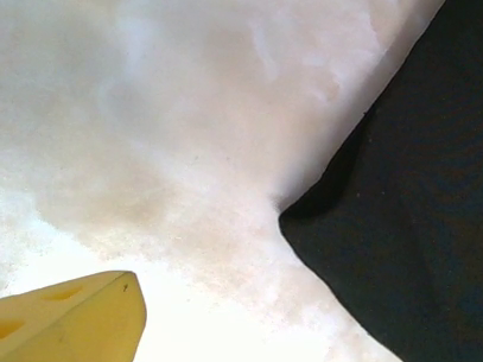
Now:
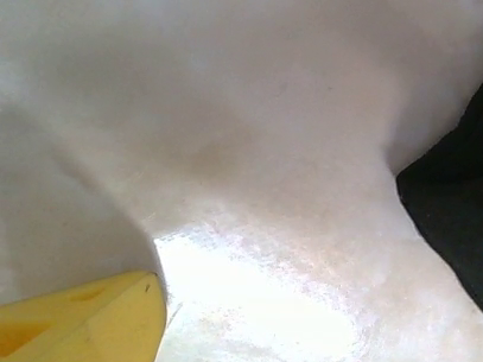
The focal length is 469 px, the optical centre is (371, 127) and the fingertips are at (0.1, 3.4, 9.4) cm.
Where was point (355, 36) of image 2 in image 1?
[245, 124]
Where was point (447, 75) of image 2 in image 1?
[312, 145]
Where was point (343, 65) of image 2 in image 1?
[237, 143]
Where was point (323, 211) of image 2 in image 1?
[227, 245]
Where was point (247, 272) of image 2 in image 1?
[172, 290]
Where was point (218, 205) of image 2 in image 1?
[151, 241]
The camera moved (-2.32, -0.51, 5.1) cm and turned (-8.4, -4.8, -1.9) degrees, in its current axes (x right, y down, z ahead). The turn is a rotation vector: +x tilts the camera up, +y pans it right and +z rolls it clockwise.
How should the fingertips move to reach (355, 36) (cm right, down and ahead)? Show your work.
In image 1: (245, 124)
Lens distortion: small
With the camera's turn undone = (245, 124) rotated by (8.4, 4.8, 1.9) degrees = (286, 52)
Disparity in x = 286 - 355 = -69 px
Pixels from centre = 286 - 371 = -85 px
Depth = (focal length * move right - pixels from centre * move ahead) / disparity = (469 * (-2.32) - (-85) * 5.1) / (-69) = (-1088.08 - (-433.5)) / (-69) = -654.58 / (-69) = 9.5 cm
Right of the camera = (x - centre x) * depth / focal length = (355 - 371) * 9.5 / 469 = -0.3 cm
Down from the camera = (y - centre y) * depth / focal length = (36 - 127) * 9.5 / 469 = -1.8 cm
Offset = (right, down, depth) - fingertips = (-0.3, -1.8, 9.5) - (0.1, 3.4, 9.4) = (-0.4, -5.2, 0.1) cm
Between the fingers? no
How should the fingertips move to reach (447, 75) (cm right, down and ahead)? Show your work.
In image 1: (312, 145)
Lens distortion: small
With the camera's turn undone = (312, 145) rotated by (8.4, 4.8, 1.9) degrees = (352, 75)
Disparity in x = 352 - 447 = -95 px
Pixels from centre = 352 - 371 = -19 px
Depth = (focal length * move right - pixels from centre * move ahead) / disparity = (469 * (-2.32) - (-19) * 5.1) / (-95) = (-1088.08 - (-96.9)) / (-95) = -991.18 / (-95) = 10.4 cm
Right of the camera = (x - centre x) * depth / focal length = (447 - 371) * 10.4 / 469 = 1.7 cm
Down from the camera = (y - centre y) * depth / focal length = (75 - 127) * 10.4 / 469 = -1.2 cm
Offset = (right, down, depth) - fingertips = (1.7, -1.2, 10.4) - (0.1, 3.4, 9.4) = (1.6, -4.6, 1.0) cm
Between the fingers? no
